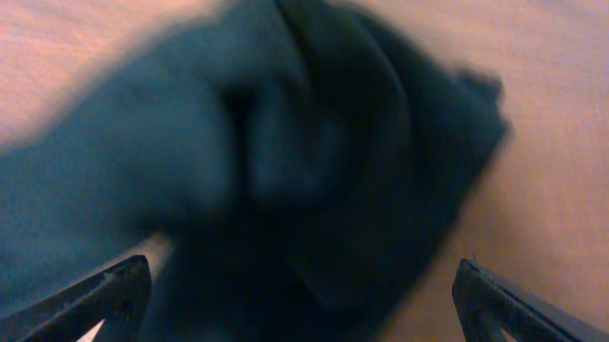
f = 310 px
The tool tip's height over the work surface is 0.04 m.
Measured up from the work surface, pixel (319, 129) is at 0.00 m.
